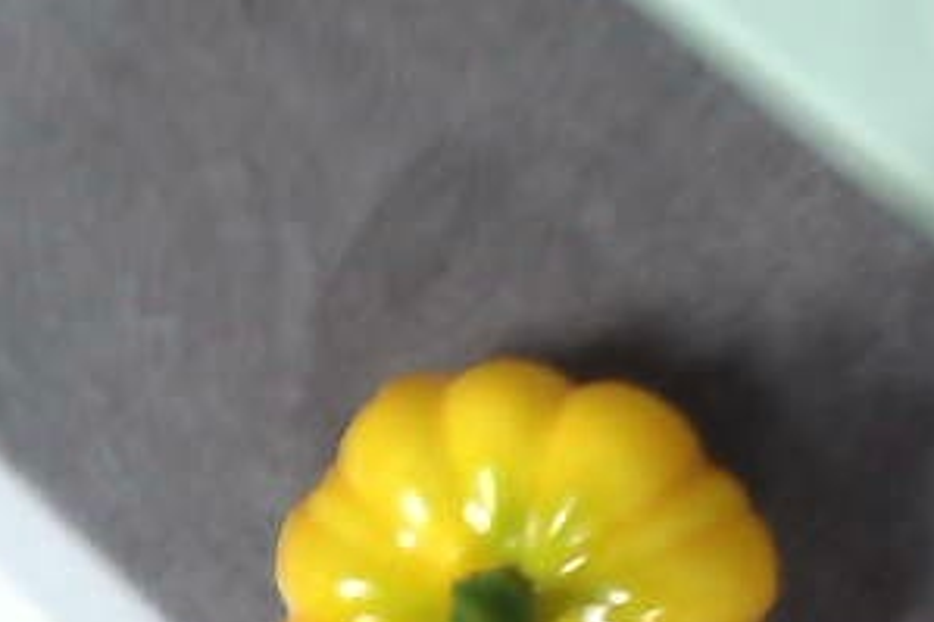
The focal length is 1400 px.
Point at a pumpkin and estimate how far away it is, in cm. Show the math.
Position in the image: (526, 614)
Edge pixels: (288, 617), (763, 617)
Apparent size = 763 - 288 = 475 px
Actual size ~ 7.2 cm
Depth = focal length * actual size / apparent size = 1400 * 7.2 / 475 = 21.2 cm
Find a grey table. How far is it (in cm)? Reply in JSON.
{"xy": [45, 117], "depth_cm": 28.4}
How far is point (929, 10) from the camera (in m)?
0.187
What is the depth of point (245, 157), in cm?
27.2
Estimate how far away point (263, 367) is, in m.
0.271
